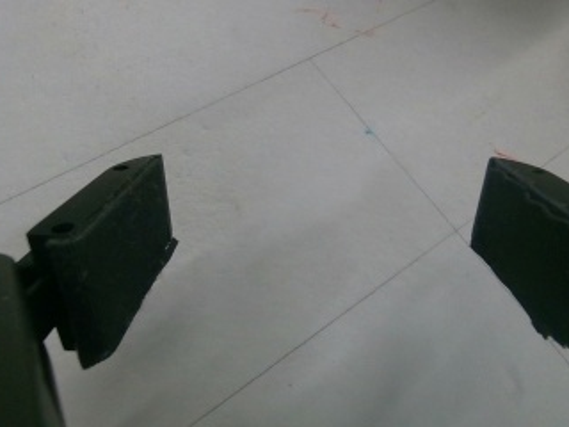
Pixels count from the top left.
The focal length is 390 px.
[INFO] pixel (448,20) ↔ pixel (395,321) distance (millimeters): 143
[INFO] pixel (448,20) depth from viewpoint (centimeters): 18
